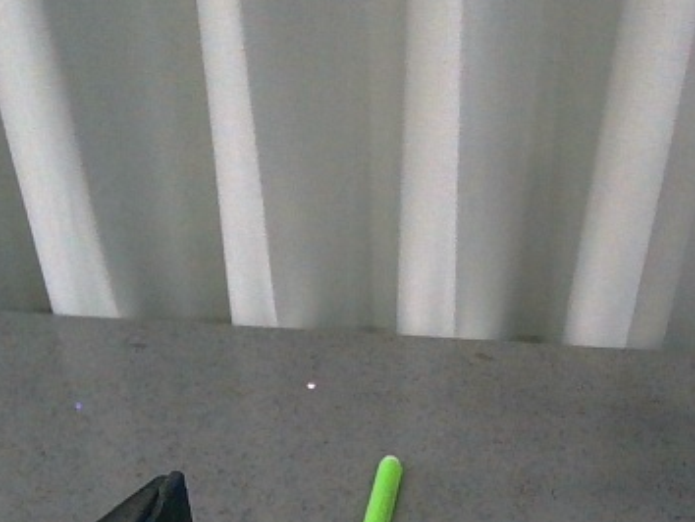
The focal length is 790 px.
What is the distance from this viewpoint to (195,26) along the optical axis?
1.980ft

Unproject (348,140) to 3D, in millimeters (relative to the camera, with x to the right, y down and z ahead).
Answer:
(2, -94, 636)

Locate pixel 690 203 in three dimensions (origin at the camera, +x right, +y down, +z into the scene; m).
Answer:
(0.265, -0.045, 0.590)

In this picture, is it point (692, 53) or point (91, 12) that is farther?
point (91, 12)

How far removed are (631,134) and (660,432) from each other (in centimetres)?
21.9

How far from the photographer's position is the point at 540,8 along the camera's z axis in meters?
0.56

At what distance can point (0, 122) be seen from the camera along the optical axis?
26.05 inches

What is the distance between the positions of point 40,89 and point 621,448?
49.1cm

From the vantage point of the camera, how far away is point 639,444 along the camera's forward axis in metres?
0.53

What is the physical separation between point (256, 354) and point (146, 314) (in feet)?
0.44

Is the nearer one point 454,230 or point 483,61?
point 483,61

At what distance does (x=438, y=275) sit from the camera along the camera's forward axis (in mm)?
637

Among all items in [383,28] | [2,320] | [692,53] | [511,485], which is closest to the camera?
[511,485]

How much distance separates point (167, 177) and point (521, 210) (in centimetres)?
29.4

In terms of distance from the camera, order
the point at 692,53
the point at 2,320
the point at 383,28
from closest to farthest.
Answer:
the point at 692,53 < the point at 383,28 < the point at 2,320

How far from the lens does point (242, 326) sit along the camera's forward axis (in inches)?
27.09

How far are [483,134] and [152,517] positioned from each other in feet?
1.72

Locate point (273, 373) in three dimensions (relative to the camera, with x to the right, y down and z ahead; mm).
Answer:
(-57, 90, 620)

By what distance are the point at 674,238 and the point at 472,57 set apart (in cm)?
21.5

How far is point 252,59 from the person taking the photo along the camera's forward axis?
568mm

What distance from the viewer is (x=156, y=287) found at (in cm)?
72.2

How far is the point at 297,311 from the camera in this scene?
0.68 metres
